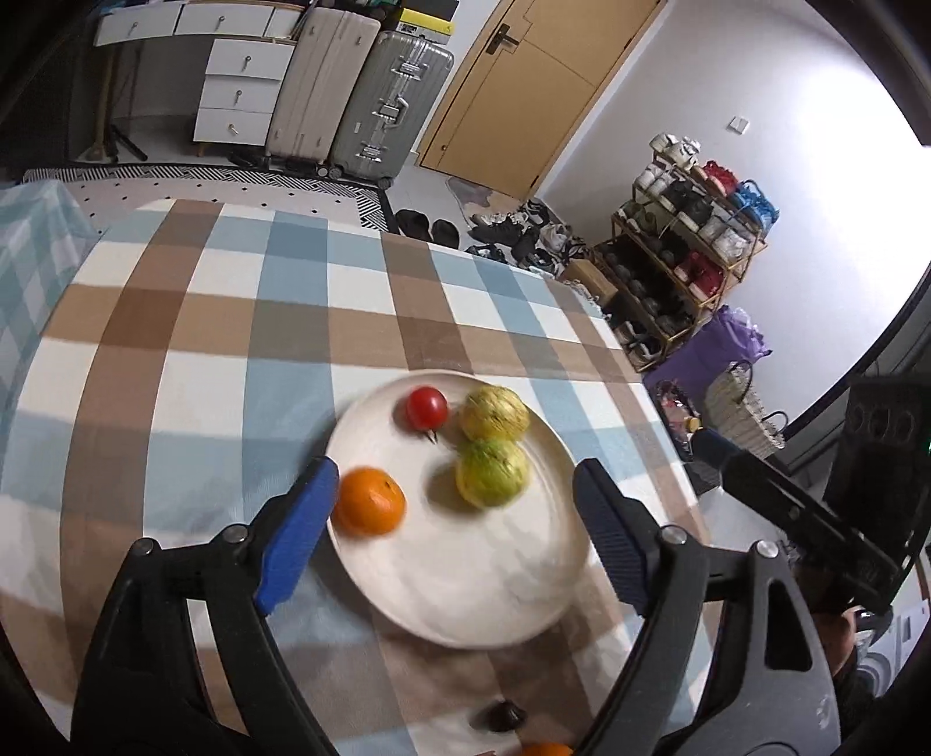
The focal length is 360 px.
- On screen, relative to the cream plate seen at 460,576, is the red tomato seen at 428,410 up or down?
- Up.
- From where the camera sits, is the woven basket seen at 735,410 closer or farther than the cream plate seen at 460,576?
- Farther.
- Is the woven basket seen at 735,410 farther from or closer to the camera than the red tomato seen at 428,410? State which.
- Farther.
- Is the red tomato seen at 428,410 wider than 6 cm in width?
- No.
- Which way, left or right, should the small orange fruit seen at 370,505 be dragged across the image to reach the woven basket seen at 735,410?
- Right.
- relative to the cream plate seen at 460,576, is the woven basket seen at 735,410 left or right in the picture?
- Right.
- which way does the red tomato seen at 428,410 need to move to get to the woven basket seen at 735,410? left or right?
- Right.
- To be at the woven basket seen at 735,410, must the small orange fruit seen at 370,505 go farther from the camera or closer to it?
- Farther.
